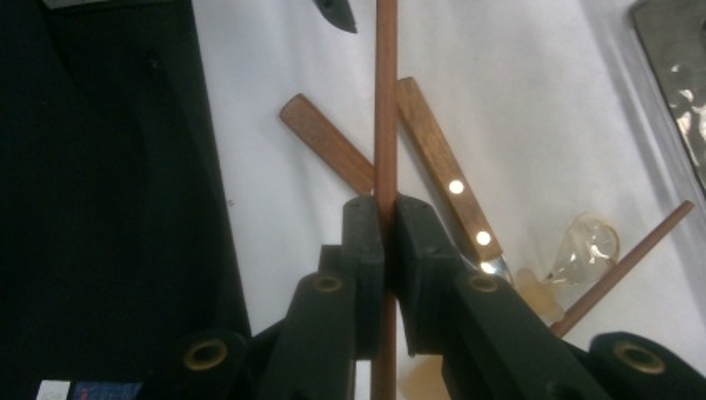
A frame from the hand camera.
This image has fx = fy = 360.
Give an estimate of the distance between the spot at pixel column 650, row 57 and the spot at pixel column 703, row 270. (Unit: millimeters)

Straight line: 117 mm.

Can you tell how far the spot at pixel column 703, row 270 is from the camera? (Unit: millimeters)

Looks like 185 mm.

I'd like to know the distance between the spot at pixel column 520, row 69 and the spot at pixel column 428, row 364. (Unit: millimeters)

approx 160 mm

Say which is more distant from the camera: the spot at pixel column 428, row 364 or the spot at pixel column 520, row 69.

Probably the spot at pixel column 520, row 69.

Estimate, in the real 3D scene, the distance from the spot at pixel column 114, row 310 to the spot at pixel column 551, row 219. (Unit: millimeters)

That's roughly 225 mm.

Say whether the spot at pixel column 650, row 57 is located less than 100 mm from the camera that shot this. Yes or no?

No

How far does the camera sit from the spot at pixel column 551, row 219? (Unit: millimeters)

Approximately 184 mm.

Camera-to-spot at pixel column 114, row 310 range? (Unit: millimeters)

It's roughly 178 mm from the lens.

